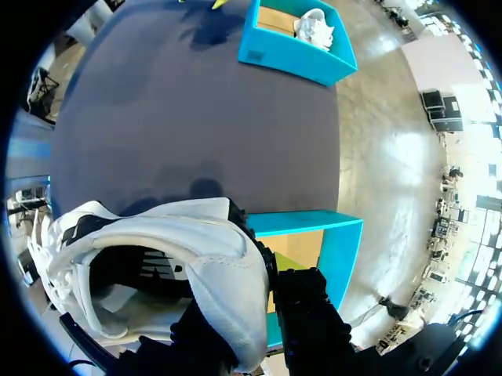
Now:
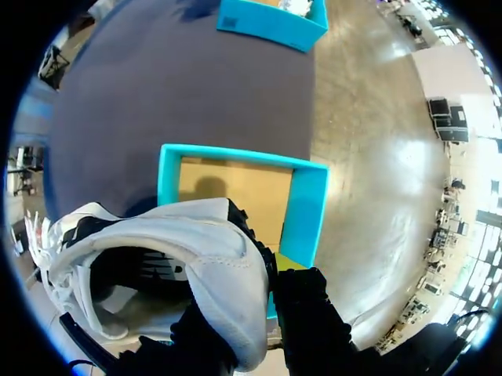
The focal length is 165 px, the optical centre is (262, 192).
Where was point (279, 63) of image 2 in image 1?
[308, 104]
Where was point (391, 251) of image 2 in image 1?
[395, 246]
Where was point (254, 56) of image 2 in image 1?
[285, 97]
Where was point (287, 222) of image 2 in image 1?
[322, 256]
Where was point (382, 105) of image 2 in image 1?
[379, 107]
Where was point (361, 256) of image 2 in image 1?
[368, 255]
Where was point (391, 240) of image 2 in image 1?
[394, 236]
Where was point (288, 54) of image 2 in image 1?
[314, 91]
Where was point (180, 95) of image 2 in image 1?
[216, 150]
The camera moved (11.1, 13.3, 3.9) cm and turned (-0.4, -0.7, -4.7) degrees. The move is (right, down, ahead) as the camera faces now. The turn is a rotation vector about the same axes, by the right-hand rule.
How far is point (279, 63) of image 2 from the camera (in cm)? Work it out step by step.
Same point in image 1: (308, 104)
Lens distortion: too large to triangulate
Estimated depth ≈ 37.7 cm
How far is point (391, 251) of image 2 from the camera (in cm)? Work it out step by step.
Same point in image 1: (395, 246)
Lens distortion: too large to triangulate
Estimated depth ≈ 215.7 cm
